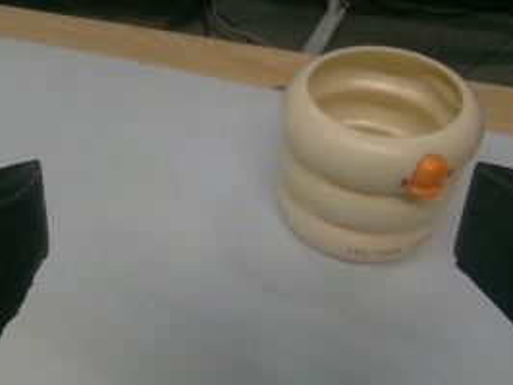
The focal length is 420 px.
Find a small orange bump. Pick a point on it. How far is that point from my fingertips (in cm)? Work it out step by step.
Where the fingertips would meet: at (240, 178), depth ≈ 11.2 cm
Small orange bump: at (431, 170), depth ≈ 18.9 cm
Forward = object depth − fingertip depth = 18.9 − 11.2 = 7.7 cm
Right of the fingertips ≈ 9.2 cm
Down from the fingertips ≈ 0.1 cm
Distance = √(forward² + right² + down²) = √(7.7² + 9.2² + 0.1²) = 12.0 cm
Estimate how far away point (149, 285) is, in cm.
25.8
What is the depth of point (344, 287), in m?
0.247
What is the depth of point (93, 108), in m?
0.388
